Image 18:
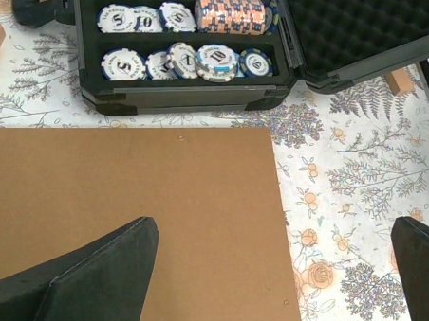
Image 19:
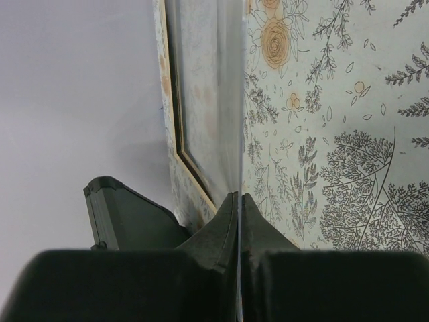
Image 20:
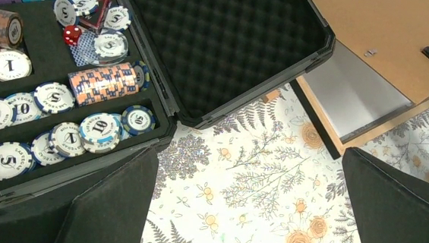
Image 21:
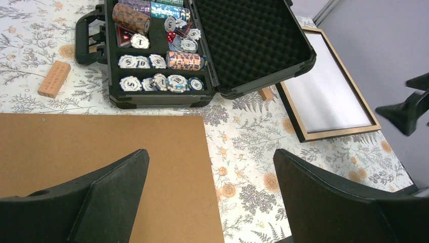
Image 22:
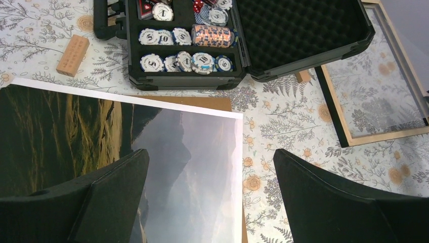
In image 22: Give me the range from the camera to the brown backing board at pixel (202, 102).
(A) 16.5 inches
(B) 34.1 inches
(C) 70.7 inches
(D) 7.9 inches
(A) 16.5 inches

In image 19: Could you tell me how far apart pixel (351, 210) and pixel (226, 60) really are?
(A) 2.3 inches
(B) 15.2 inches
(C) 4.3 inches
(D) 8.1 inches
(D) 8.1 inches

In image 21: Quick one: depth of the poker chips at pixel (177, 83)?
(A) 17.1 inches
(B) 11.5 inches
(A) 17.1 inches

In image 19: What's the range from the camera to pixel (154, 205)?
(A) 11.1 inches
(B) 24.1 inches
(B) 24.1 inches

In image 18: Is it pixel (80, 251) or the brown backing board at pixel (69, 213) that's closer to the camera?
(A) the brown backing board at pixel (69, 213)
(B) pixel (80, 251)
(B) pixel (80, 251)

